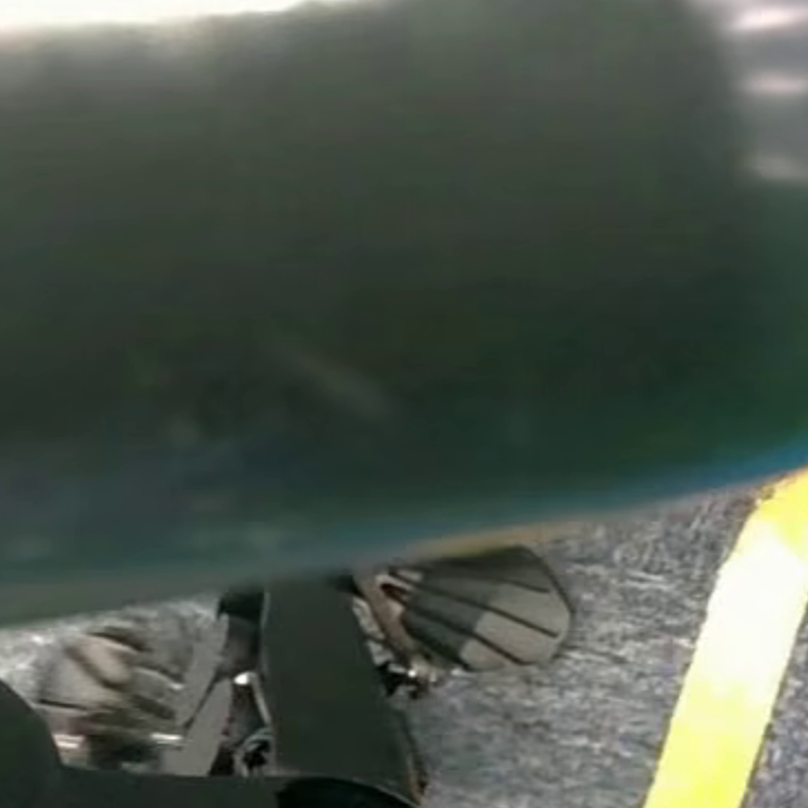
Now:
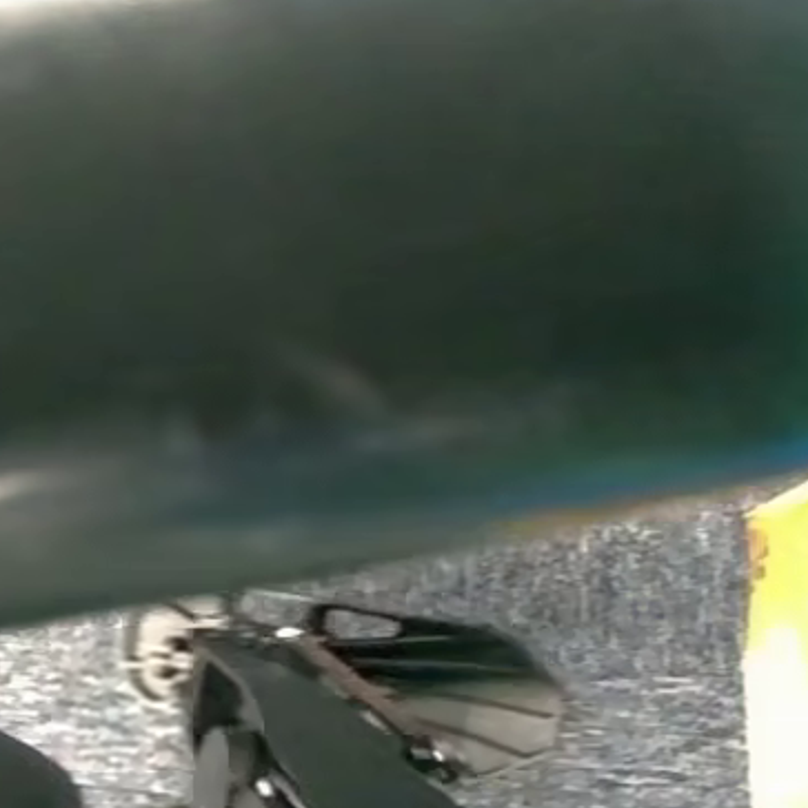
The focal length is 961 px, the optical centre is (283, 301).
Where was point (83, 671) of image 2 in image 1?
hidden
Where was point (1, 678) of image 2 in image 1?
hidden
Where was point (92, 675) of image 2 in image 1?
hidden
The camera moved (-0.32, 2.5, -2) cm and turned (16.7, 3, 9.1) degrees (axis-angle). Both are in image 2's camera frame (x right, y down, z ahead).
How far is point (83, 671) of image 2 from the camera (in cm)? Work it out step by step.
Match in image 1: hidden, so can't triangulate
Depth: about 23.0 cm
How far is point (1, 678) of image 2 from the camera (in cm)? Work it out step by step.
Match in image 1: hidden, so can't triangulate
Depth: about 23.1 cm
